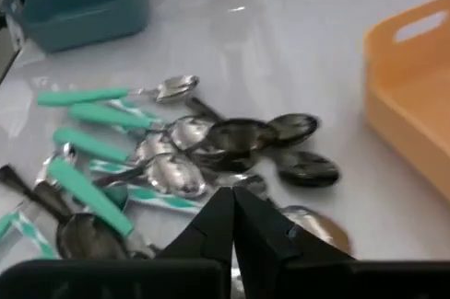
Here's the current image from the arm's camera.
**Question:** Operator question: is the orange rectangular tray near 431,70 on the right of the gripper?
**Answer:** Yes.

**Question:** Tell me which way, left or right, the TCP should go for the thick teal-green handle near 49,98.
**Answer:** From what I can see, left.

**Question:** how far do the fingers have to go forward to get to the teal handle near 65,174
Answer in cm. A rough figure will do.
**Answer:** Roughly 16 centimetres ahead of the tips.

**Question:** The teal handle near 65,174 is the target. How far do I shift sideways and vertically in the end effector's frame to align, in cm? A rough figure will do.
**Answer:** Go 14 centimetres to the left and 7 centimetres down.

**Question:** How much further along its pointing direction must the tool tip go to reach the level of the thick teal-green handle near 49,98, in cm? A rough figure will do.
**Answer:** 25 centimetres ahead.

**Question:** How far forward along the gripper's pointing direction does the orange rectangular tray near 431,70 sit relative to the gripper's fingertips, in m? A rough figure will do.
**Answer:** Approx. 0.18 metres.

